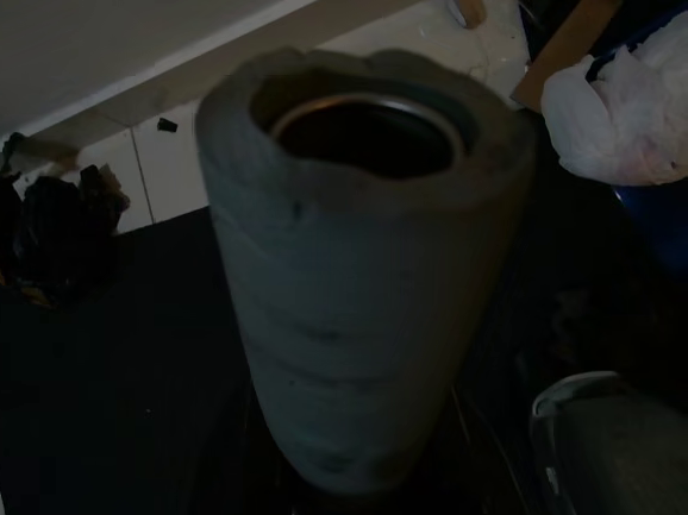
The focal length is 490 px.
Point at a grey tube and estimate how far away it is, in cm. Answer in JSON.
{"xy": [363, 250], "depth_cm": 4.3}
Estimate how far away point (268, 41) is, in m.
0.635
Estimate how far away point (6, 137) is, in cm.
74.6
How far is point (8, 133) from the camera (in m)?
0.741
